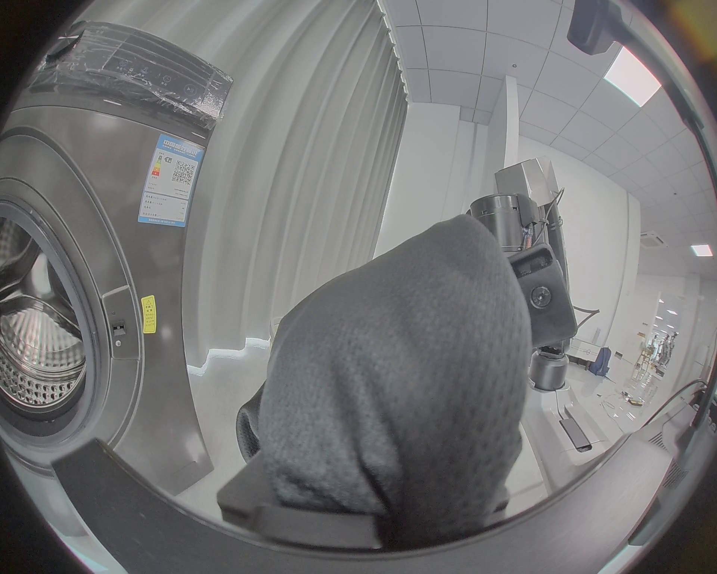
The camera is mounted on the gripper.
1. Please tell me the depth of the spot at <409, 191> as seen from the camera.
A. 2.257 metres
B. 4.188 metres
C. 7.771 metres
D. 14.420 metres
A
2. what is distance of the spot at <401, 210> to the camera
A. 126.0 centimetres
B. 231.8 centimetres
B
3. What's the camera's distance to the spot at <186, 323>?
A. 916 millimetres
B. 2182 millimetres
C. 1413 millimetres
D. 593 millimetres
D
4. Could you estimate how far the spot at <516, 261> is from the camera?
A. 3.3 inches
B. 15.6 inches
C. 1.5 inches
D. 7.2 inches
A
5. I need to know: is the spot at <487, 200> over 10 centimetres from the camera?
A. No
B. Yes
B
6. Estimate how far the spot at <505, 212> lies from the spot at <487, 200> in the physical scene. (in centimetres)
2.0 centimetres
